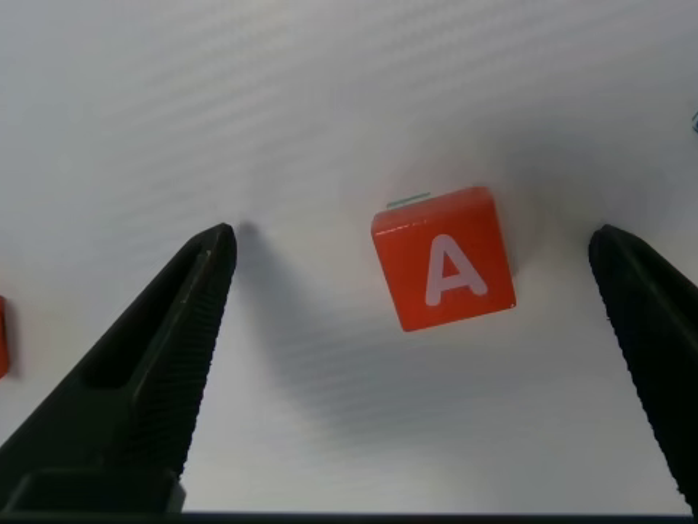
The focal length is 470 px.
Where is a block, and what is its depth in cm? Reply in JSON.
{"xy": [439, 245], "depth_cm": 11.2}
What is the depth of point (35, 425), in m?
0.069
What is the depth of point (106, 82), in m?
0.118
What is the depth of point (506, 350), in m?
0.138
